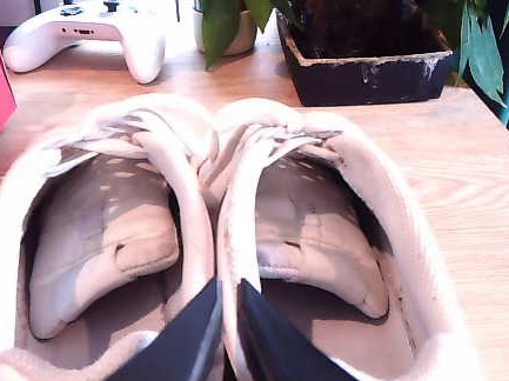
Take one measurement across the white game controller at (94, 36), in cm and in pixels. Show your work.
Real size ~ 14.5 cm
Edge pixels: (14, 30), (164, 43)
Size in the image = sqrt((164 - 14)**2 + (43 - 30)**2) = 151 px
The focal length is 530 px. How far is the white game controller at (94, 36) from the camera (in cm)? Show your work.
Depth = focal length * real size / size in the image = 530 * 14.5 / 151 = 50.9 cm
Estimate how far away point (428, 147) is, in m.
0.376
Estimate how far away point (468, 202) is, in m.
0.324
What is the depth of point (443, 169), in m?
0.352
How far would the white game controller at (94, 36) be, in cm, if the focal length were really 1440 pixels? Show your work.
Depth = focal length * real size / size in the image = 1440 * 14.5 / 151 = 138.3 cm
